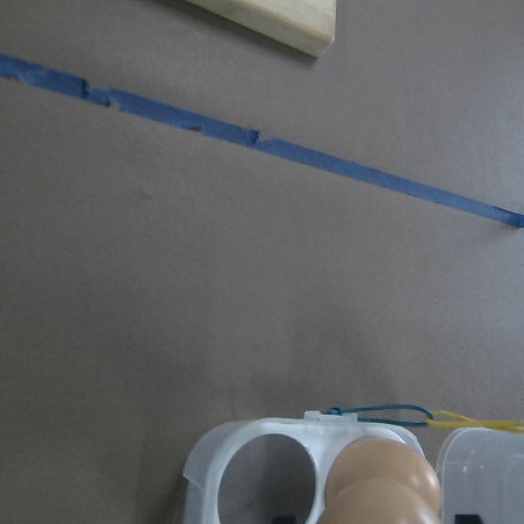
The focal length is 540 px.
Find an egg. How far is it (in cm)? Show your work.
Pixel: (367, 459)
Endpoints: (330, 470), (436, 477)
Apparent size = √((436 − 330)² + (477 − 470)²) = 106 px
Physical size ≈ 4.3 cm
Distance from the camera = focal length × physical size ÷ apparent size = 540 × 4.3 ÷ 106 = 21.9 cm
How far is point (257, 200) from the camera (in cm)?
26.9
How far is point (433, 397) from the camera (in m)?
0.30
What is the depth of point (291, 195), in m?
0.28
